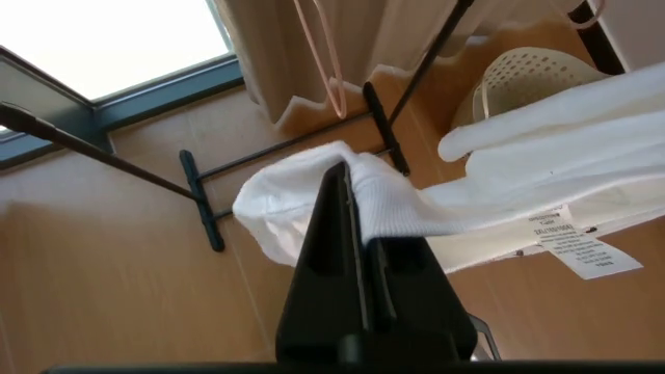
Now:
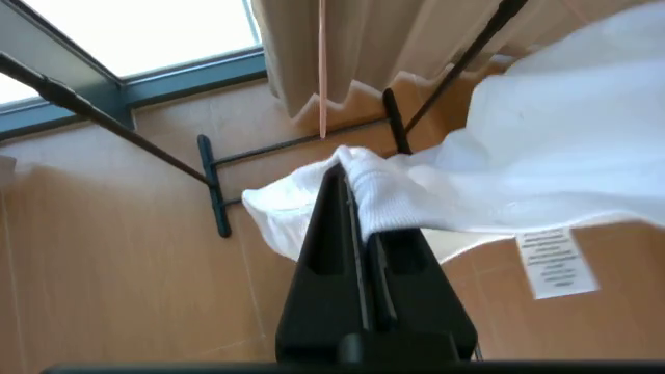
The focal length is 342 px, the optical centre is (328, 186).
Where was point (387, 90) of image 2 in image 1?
[366, 85]
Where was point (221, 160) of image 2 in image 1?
[206, 173]
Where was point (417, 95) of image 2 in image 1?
[397, 86]
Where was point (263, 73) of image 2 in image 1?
[240, 80]
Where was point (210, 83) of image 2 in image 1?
[186, 97]
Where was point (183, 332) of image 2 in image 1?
[187, 355]
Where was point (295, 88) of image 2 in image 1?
[274, 92]
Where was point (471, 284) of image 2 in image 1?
[473, 269]
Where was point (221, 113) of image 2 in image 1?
[201, 126]
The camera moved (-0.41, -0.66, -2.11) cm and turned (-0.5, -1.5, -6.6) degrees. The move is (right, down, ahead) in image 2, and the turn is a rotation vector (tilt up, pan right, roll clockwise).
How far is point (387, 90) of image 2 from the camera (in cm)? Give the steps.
Same point in image 1: (366, 85)
Lens distortion: small
Without the rotation = (366, 85) rotated by (0.5, 1.5, 6.6) degrees = (387, 87)
Shift in y = 87 - 90 = -3 px, too small to triangulate
Depth ≈ 134.8 cm
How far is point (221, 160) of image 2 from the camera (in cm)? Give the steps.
Same point in image 1: (206, 173)
Lens distortion: small
Without the rotation = (206, 173) rotated by (0.5, 1.5, 6.6) degrees = (218, 157)
Shift in x = 218 - 221 = -3 px, too small to triangulate
Depth ≈ 126.4 cm
